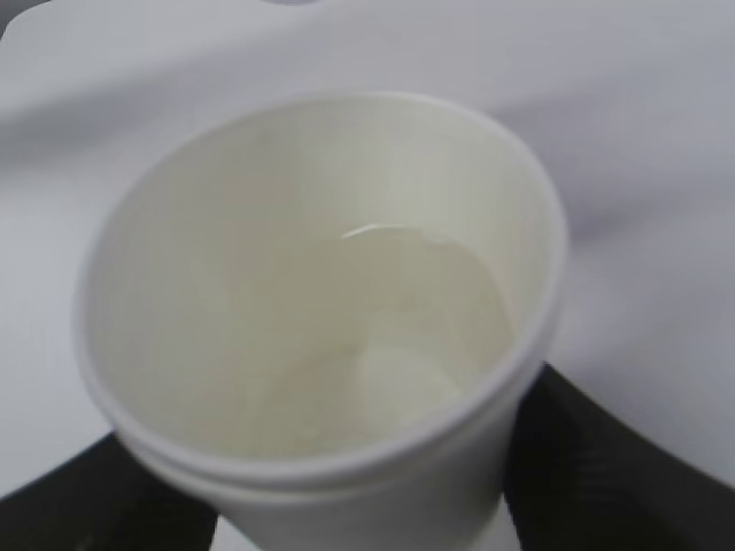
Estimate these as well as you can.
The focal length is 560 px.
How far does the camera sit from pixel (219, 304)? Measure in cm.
Maybe 12.6 cm.

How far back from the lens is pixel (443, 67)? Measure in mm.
356 mm or so.

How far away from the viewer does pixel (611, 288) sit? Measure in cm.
Roughly 22.6 cm from the viewpoint.

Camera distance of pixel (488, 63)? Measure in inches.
Roughly 13.7 in.

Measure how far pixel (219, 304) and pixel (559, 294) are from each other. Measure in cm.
Close to 14.9 cm.

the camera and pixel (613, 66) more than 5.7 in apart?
yes

